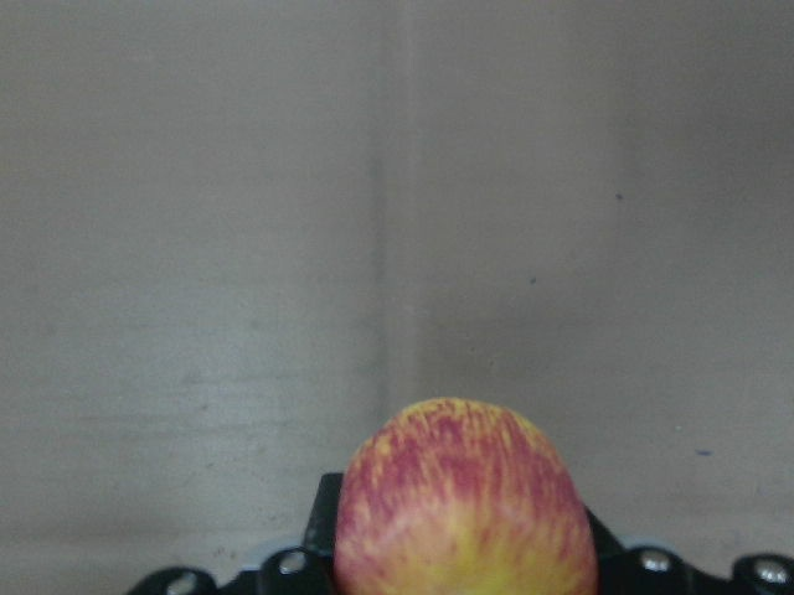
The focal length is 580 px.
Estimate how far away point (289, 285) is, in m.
0.261
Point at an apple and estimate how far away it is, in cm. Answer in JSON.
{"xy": [462, 505], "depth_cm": 10.8}
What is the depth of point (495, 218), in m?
0.262
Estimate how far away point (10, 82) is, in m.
0.251
